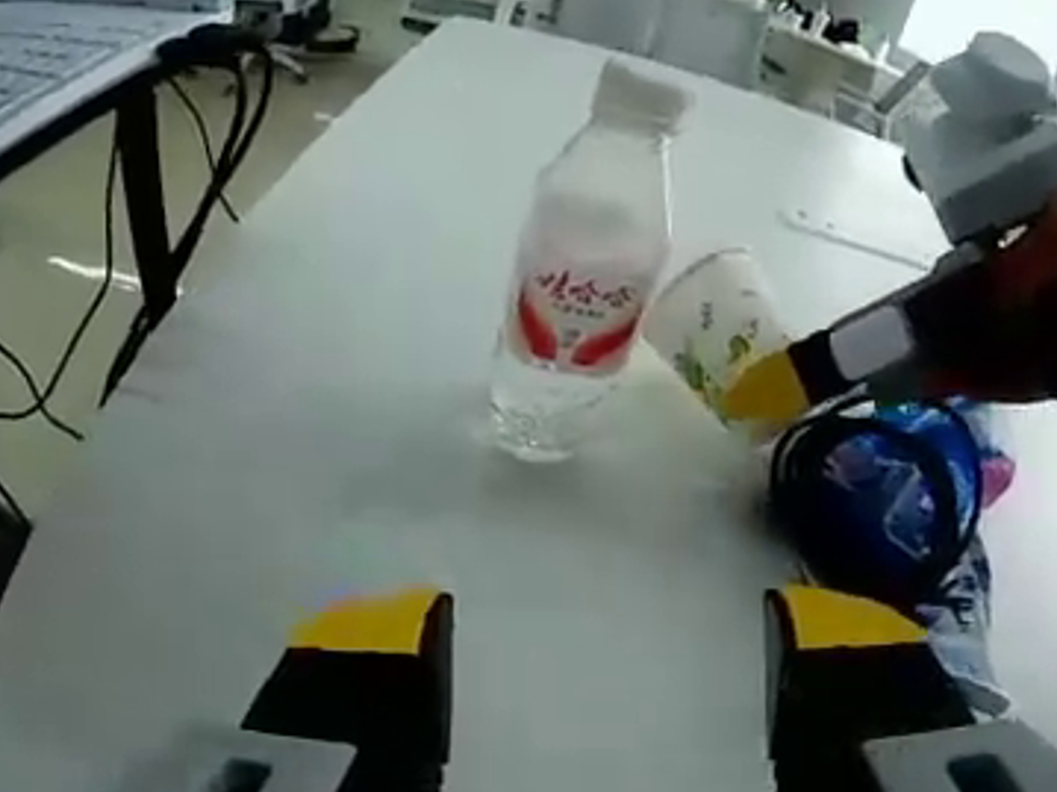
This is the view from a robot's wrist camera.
To remove the paper cup from the shot by discarding one half, left or right, which half goes?
right
Looking at a transparency of this image from the side where it reads correctly, is the paper cup to the left or right?
right
